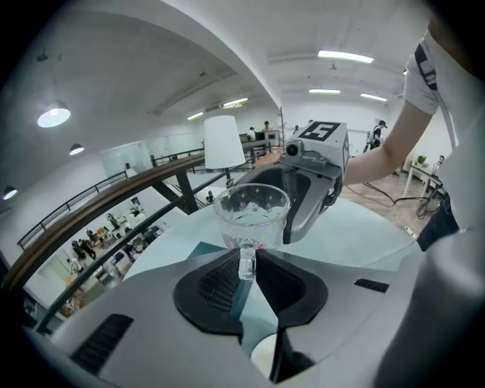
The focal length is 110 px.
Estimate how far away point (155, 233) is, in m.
3.438
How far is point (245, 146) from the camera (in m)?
1.405
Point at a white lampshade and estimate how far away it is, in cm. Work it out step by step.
Location: (223, 142)
Edge pixels: (204, 144), (240, 140)
Size in pixels = √((240 − 204)² + (144 − 140)²) = 36 px
Physical size ≈ 12.5 cm
Distance = focal length × physical size / size in pixels = 110 × 12.5 / 36 = 38.2 cm
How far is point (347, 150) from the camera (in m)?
0.131
